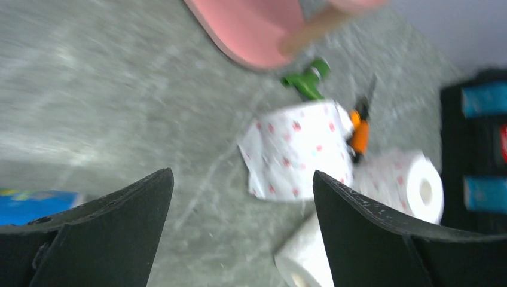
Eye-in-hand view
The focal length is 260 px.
> If the image is read out row by row starting from the top, is the rose-dotted paper towel roll at <293, 144> reached after the plain roll at <301, 262>?
No
> If a printer prints this photo starting from its bottom edge, which of the rose-dotted paper towel roll at <293, 144> or the plain roll at <301, 262> gets printed first?
The plain roll
